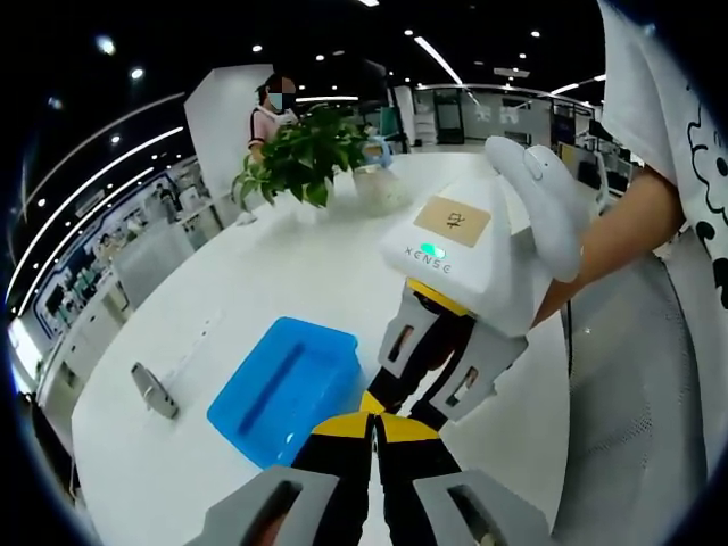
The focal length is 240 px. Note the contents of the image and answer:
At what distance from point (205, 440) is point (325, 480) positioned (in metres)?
0.318

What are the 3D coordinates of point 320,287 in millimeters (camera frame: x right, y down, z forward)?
(-99, -9, 432)

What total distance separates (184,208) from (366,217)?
313.3 centimetres

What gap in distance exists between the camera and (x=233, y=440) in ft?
0.573

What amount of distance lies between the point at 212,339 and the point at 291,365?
0.699 feet

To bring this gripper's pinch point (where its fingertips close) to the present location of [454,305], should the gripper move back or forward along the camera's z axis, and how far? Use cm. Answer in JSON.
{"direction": "back", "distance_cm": 2.8}

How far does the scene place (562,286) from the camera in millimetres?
107

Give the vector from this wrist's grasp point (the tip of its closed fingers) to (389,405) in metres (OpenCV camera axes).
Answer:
(0.007, 0.020, 0.036)

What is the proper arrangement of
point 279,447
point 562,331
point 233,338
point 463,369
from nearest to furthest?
point 463,369, point 279,447, point 562,331, point 233,338

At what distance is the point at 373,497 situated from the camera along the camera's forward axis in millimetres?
165

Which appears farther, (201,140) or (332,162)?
(201,140)

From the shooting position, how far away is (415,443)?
0.076 metres

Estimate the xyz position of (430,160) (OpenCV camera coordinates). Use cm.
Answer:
(30.8, -71.9, 114.7)

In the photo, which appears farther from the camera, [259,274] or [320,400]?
[259,274]

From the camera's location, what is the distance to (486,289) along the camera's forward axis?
7.0 cm

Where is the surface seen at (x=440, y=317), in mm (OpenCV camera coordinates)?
(40, 16, 140)

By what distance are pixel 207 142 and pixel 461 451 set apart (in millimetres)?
3923

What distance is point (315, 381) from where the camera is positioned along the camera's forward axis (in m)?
0.277

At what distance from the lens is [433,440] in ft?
0.249

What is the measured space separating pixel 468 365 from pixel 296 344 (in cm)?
25.1

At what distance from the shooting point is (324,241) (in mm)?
571

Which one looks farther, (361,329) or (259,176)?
(259,176)

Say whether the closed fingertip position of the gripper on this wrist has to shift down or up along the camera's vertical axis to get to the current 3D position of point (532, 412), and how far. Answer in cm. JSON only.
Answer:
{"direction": "down", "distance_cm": 7.1}

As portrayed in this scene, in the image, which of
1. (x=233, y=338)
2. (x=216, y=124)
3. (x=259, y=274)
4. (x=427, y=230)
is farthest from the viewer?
(x=216, y=124)

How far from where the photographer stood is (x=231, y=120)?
6.915ft

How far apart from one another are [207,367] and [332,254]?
0.347m

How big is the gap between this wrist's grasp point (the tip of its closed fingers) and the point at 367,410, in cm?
5.1
